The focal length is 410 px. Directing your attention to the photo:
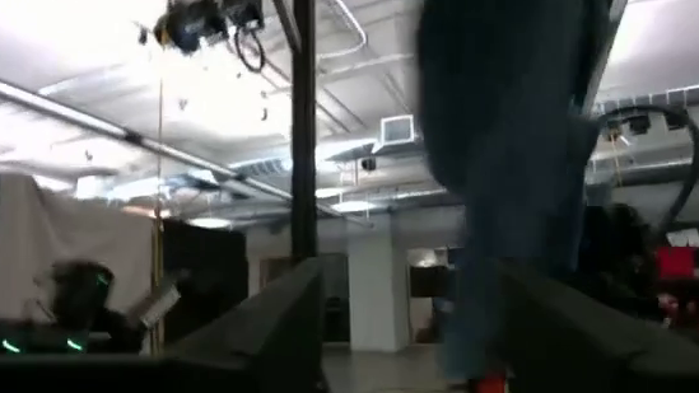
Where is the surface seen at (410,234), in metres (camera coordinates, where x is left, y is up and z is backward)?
(-0.807, -0.504, -5.383)

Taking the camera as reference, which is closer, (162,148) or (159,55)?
(159,55)

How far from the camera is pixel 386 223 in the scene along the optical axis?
215.21 inches

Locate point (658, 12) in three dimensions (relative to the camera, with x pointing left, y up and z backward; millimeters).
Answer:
(-2010, 1199, -2590)

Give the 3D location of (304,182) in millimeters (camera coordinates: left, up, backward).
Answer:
(74, 23, -697)

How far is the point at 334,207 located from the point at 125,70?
291.0 cm

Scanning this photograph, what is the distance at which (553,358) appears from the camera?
2.91 inches

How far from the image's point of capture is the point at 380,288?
208.54 inches

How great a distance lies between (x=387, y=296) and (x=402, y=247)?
670 millimetres

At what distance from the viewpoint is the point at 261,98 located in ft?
11.986

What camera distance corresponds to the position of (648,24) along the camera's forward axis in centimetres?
268.3

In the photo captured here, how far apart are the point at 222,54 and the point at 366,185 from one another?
2.719 m

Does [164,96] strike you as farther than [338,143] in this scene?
No

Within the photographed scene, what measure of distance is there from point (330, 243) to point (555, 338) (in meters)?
5.459

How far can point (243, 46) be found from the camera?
310.2 centimetres

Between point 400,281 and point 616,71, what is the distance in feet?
10.947

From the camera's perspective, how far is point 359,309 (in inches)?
207.63

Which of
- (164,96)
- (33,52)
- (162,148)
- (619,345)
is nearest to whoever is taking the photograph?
(619,345)

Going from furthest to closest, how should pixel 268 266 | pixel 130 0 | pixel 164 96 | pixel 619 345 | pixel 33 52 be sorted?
1. pixel 268 266
2. pixel 164 96
3. pixel 33 52
4. pixel 130 0
5. pixel 619 345

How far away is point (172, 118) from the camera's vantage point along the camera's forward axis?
3844 mm

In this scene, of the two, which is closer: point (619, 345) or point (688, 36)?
point (619, 345)

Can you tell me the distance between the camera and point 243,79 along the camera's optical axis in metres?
3.427

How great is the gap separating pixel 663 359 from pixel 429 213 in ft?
17.892
